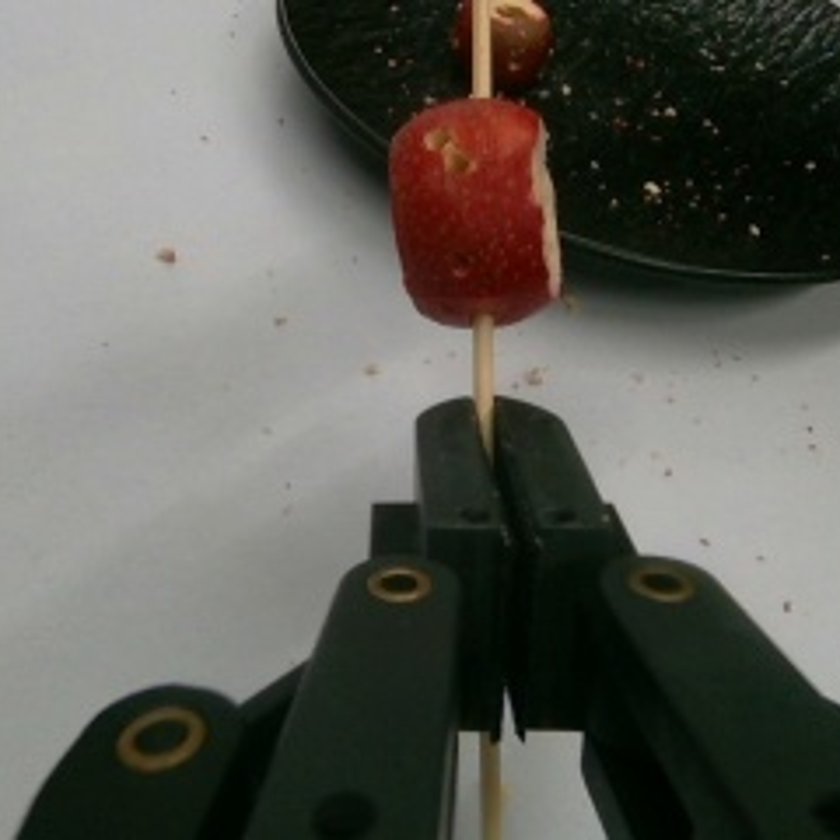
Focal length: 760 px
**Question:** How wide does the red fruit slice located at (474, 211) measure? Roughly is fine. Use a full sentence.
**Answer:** From the image, the width of the red fruit slice located at (474, 211) is estimated at 0.02 m.

